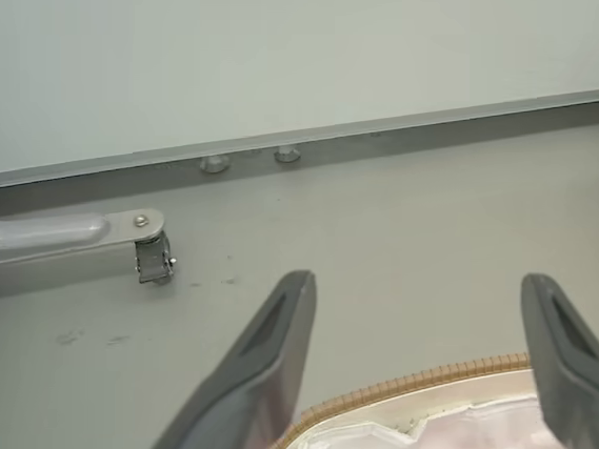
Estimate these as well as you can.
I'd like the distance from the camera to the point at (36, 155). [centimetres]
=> Approximately 67.1 centimetres
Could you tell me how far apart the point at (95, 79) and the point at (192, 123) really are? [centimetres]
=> Approximately 11.0 centimetres
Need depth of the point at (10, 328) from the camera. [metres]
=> Approximately 0.619 metres
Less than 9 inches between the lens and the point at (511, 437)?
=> No
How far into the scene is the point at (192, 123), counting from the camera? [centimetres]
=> Approximately 66.8 centimetres
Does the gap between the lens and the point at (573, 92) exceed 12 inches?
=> Yes
